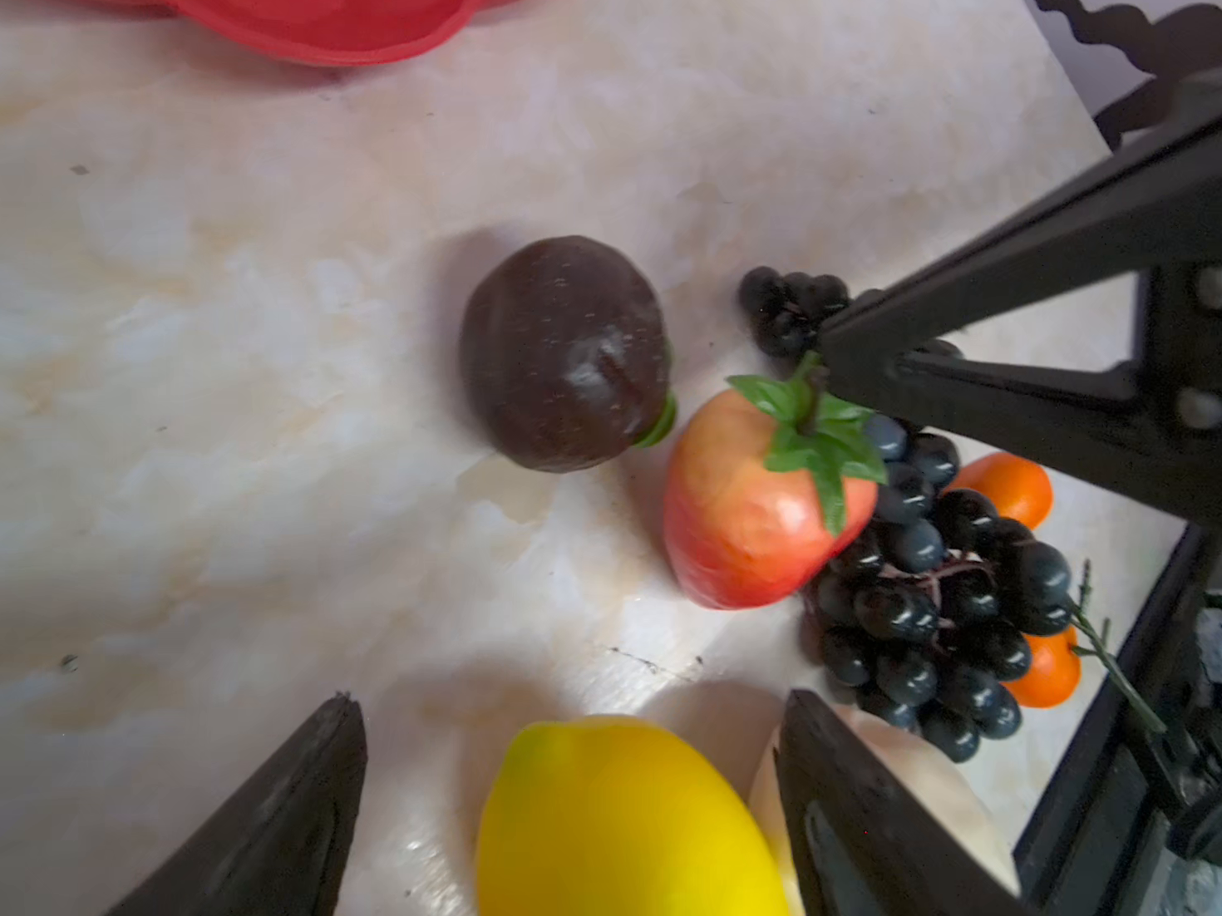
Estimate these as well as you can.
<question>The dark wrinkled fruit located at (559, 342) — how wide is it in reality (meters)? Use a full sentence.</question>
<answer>To grasp the dark wrinkled fruit located at (559, 342), the gripper must open about 0.055 m.</answer>
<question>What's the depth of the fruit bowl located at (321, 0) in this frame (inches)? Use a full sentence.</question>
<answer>The range from the camera to the fruit bowl located at (321, 0) is 7.6 in.</answer>
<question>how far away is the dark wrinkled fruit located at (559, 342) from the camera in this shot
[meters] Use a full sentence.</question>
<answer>Along the camera's viewing axis, the dark wrinkled fruit located at (559, 342) is 0.136 m out.</answer>
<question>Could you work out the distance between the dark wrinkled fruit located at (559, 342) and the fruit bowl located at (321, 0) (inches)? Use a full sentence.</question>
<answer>The distance separating the dark wrinkled fruit located at (559, 342) and the fruit bowl located at (321, 0) is roughly 6.1 in.</answer>
